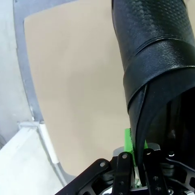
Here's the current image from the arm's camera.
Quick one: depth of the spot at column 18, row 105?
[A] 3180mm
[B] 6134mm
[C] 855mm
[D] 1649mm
[D]
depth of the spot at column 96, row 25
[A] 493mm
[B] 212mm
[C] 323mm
[C]
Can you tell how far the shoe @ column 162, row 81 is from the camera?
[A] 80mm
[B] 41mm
[A]
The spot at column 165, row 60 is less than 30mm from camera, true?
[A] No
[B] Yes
[A]
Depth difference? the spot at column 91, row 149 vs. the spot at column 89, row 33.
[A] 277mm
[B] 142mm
[B]
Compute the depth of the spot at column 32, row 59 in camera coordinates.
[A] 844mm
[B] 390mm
[B]
